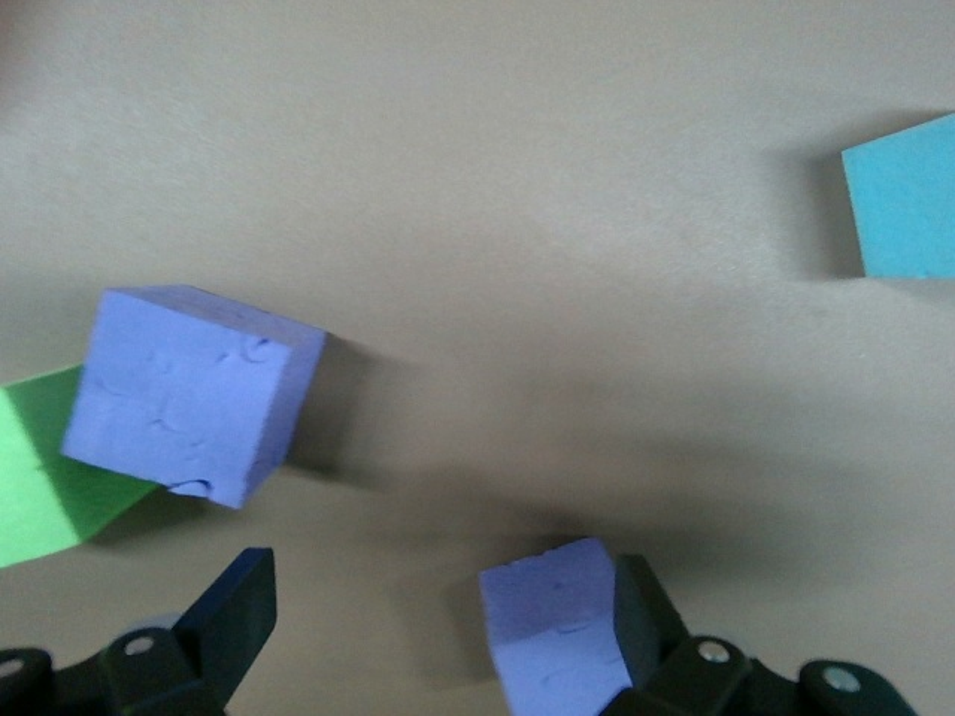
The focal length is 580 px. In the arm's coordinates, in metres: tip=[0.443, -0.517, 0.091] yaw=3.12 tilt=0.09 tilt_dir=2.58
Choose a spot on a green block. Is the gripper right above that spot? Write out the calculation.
Green block: pixel (57, 500)
Where the gripper would land: (441, 472)
Error right in the image ≈ -0.129 m
Error up in the image ≈ 0.015 m (as if seen from straight overhead; perspective puts the point's pixel below the landing spot)
Image right, in the arm's axes = (cos(yaw), sin(yaw)) = (cos(3.12), sin(3.12)) = (-1.000, 0.022)
Image up, in the arm's axes = (-sin(yaw), cos(yaw)) = (-0.022, -1.000)
Move = error right · image right + error up · image up = -0.129 · (-1.000, 0.022) + 0.015 · (-0.022, -1.000) = (0.129, -0.018) m
Target = tip + move = (0.443, -0.517) + (0.129, -0.018) = (0.572, -0.535) m
Distance to move = √(0.129² + (-0.018)²) = 0.130 m
Lined up (within 0.02 m)? 0.130 ≥ 0.02, so no
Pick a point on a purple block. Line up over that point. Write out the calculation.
Purple block: pixel (197, 376)
Where the gripper would land: (441, 472)
Error right in the image ≈ -0.079 m
Error up in the image ≈ 0.055 m
Image right, in the arm's axes = (cos(yaw), sin(yaw)) = (cos(3.12), sin(3.12)) = (-1.000, 0.022)
Image up, in the arm's axes = (-sin(yaw), cos(yaw)) = (-0.022, -1.000)
Move = error right · image right + error up · image up = -0.079 · (-1.000, 0.022) + 0.055 · (-0.022, -1.000) = (0.078, -0.057) m
Target = tip + move = (0.443, -0.517) + (0.078, -0.057) = (0.521, -0.574) m
Distance to move = √(0.078² + (-0.057)²) = 0.097 m
Lined up before moving (within 0.02 m)? 0.097 ≥ 0.02, so no
